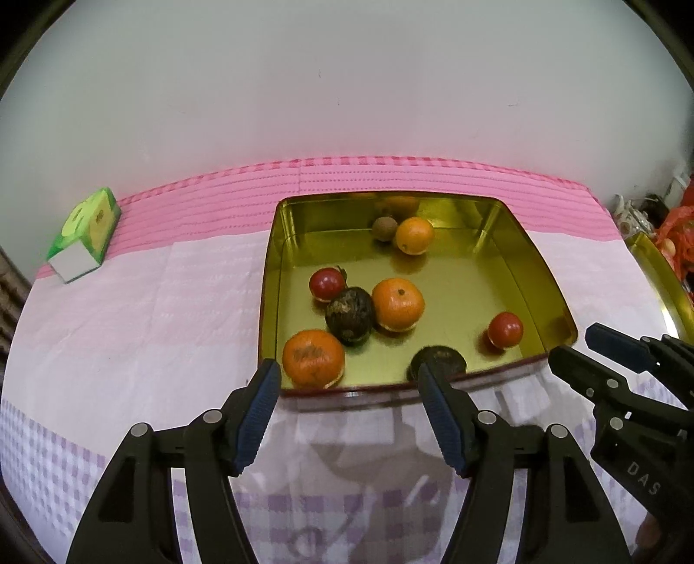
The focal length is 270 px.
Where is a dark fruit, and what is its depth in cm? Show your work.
Pixel: (350, 314)
Edges: (334, 298), (369, 333)
Span in the image = √((369 − 334)² + (333 − 298)²) = 49 px
Physical span ≈ 3.5 cm
Distance from the camera = focal length × physical span ÷ span in the image = 270 × 3.5 ÷ 49 = 19.3 cm
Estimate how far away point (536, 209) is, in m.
0.319
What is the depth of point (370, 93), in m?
0.290
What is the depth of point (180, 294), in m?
0.228
